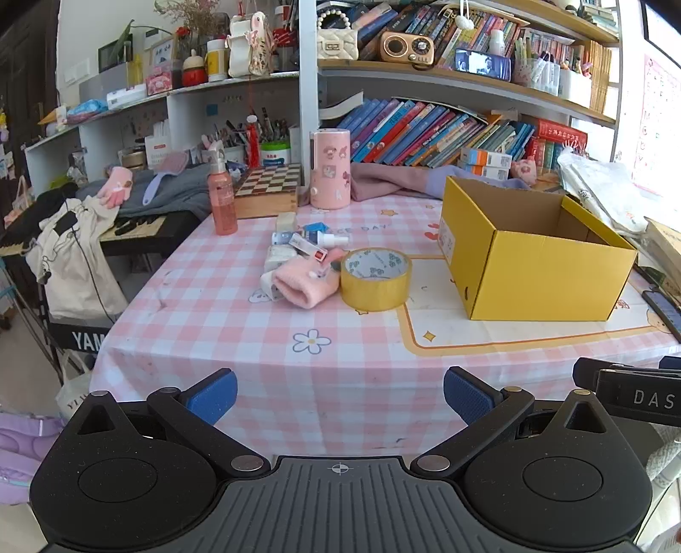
Behind the pink knit glove at pixel (302, 282), at a greater camera distance, sits point (286, 175), by 13.7 inches.
The camera is separated from the small white bottle at pixel (330, 240) by 18.6 inches.
Point (264, 531) is at a depth of 1.6 inches.
The depth of the pink cylinder at pixel (330, 169) is 23.3 inches.
A straight line from the open yellow cardboard box at pixel (541, 272) to point (324, 231) would be 13.7 inches long.
Straight-line distance, the pink spray bottle at pixel (221, 199) to the chessboard box at pixel (267, 189): 5.2 inches.
Seen from the camera, the open yellow cardboard box at pixel (541, 272) lies at a depth of 12.1 inches.
